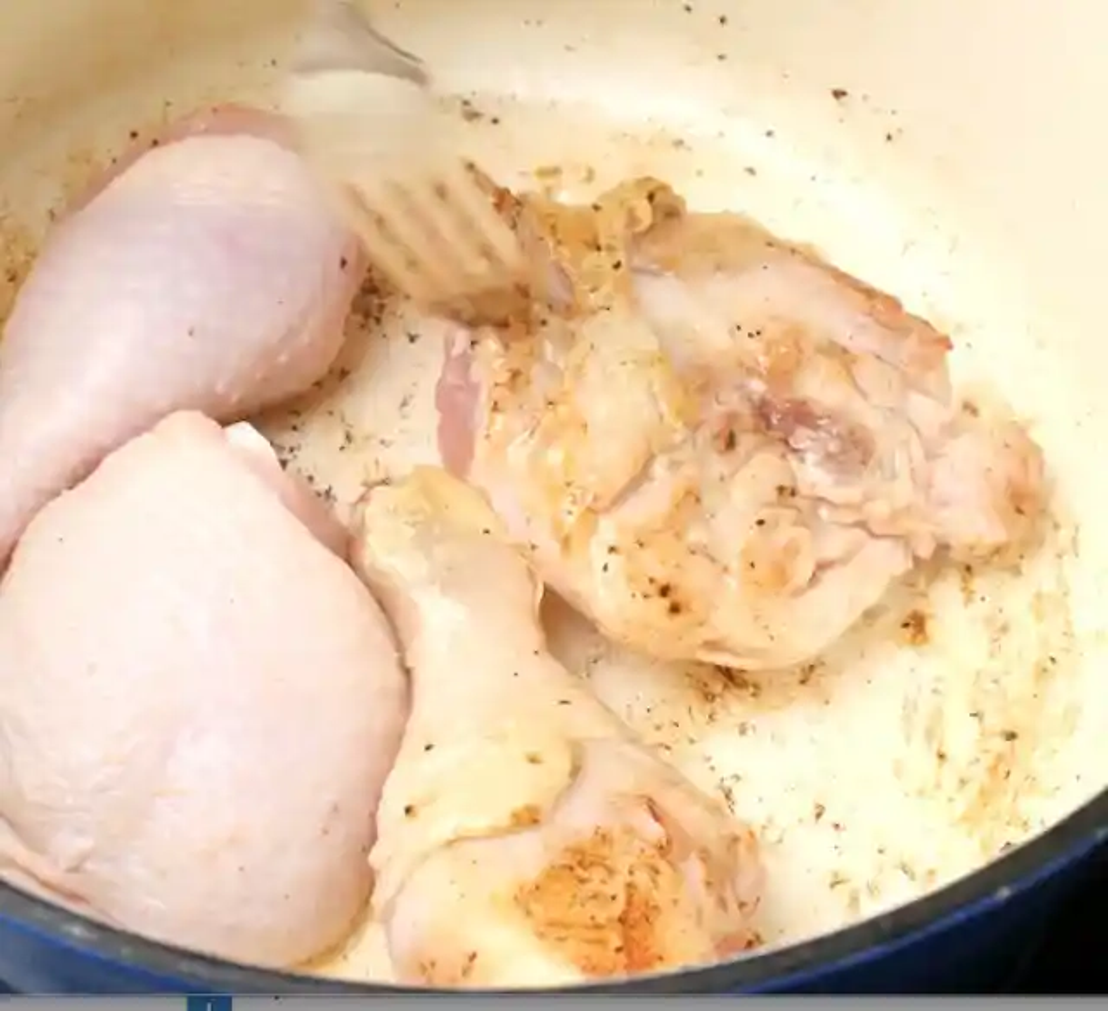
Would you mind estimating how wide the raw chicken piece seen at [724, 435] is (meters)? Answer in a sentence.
The true width of the raw chicken piece seen at [724, 435] is 0.089 meters.
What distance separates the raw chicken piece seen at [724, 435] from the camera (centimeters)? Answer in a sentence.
Measured from the camera, the raw chicken piece seen at [724, 435] is 57.8 centimeters away.
